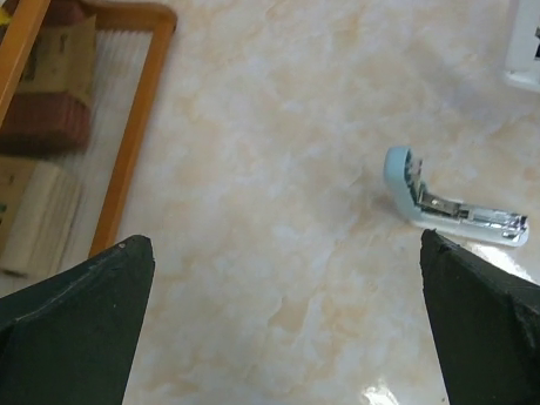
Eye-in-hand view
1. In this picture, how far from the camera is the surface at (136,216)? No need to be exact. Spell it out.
Forty-seven centimetres
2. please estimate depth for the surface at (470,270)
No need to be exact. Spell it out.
Eleven centimetres
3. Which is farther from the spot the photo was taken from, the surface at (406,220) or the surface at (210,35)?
The surface at (210,35)
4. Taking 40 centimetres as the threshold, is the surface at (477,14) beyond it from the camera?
Yep
